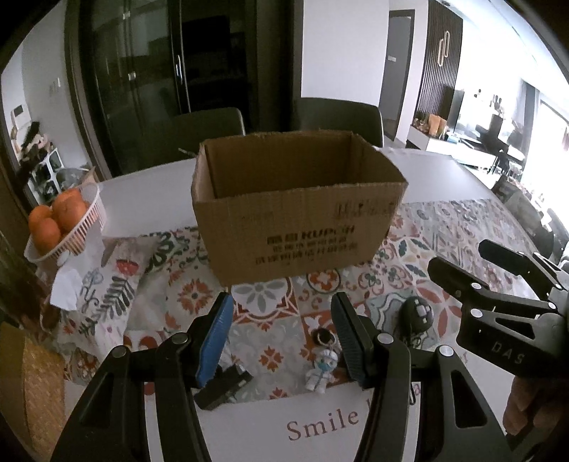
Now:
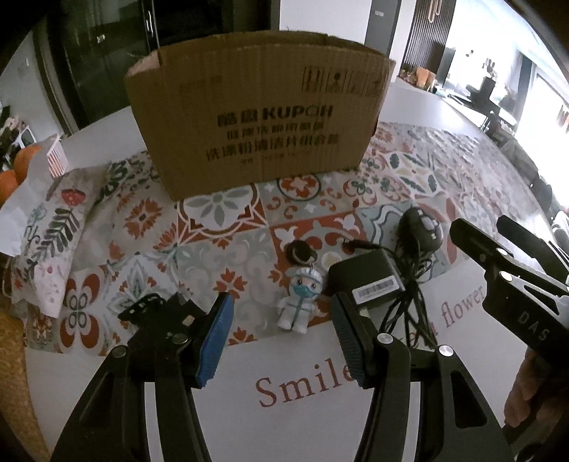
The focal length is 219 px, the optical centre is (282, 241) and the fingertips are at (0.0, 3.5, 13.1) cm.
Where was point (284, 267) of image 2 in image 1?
[311, 346]
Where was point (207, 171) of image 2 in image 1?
[253, 270]
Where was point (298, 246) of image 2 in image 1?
[321, 333]
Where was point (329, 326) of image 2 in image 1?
[340, 388]
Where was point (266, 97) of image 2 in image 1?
[305, 225]
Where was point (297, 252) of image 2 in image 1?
[321, 337]
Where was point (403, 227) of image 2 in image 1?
[401, 315]
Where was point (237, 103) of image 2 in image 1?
[283, 229]
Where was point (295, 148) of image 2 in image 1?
[323, 254]
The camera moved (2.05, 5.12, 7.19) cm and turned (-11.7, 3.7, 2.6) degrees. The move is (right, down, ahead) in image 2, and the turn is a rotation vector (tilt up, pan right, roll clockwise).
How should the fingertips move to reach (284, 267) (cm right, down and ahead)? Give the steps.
In image 1: (311, 346)
Lens distortion: too large to triangulate
Depth ≈ 18.9 cm
Right of the camera = (x − centre x) × depth / focal length = (284 − 282) × 18.9 / 219 = 0.2 cm
Down from the camera = (y − centre y) × depth / focal length = (267 − 241) × 18.9 / 219 = 2.2 cm
From the fingertips = (right, down, depth) − fingertips = (0.2, 2.2, 18.9) − (0.0, 3.5, 13.1) = (0.2, -1.3, 5.8) cm
Between the fingers? no
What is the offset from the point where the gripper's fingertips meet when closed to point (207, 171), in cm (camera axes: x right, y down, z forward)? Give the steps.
In image 1: (253, 270)
Lens distortion: too large to triangulate
Depth ≈ 19.7 cm
Right of the camera ≈ -7.3 cm
Down from the camera ≈ -6.9 cm
From the fingertips = (right, down, depth) − fingertips = (-7.3, -6.9, 19.7) − (0.0, 3.5, 13.1) = (-7.3, -10.4, 6.6) cm
Between the fingers? no
